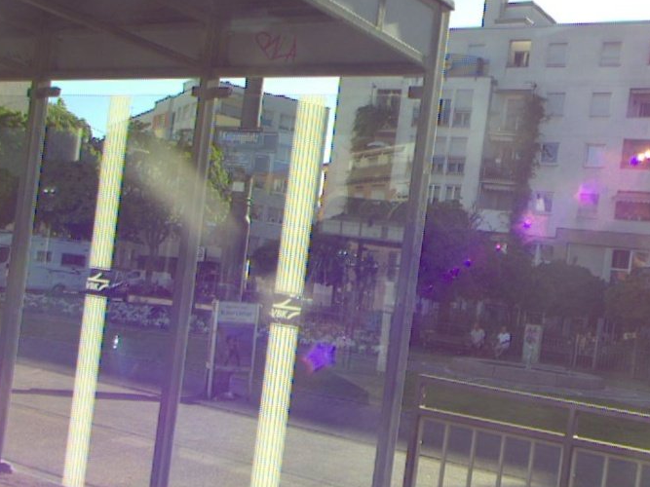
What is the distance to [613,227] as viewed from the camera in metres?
53.1

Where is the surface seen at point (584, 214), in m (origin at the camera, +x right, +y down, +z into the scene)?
(14.88, -1.56, 54.22)

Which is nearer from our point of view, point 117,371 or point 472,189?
point 117,371

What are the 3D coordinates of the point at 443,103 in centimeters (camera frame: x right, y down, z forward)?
(53, -59, 424)

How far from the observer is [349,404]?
13632mm

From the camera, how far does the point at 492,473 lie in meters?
9.75

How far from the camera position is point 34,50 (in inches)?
222

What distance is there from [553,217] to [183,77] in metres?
52.1

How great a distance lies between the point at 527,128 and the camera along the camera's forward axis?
56.2 metres

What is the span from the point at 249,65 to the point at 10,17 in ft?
5.05

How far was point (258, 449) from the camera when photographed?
8800mm

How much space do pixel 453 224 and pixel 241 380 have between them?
79.1 ft

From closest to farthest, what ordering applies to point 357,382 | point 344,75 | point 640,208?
point 344,75 → point 357,382 → point 640,208

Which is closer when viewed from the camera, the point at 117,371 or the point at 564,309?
the point at 117,371

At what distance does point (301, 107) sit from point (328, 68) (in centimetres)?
22

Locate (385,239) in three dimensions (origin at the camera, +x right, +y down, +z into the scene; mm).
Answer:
(2223, -114, 34636)

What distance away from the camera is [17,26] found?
18.3 feet

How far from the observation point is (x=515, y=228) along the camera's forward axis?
56042 mm

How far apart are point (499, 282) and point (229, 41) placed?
114 ft

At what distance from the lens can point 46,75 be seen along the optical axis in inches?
224

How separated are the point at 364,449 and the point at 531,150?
1884 inches

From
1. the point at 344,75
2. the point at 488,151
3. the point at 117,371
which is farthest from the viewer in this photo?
the point at 488,151
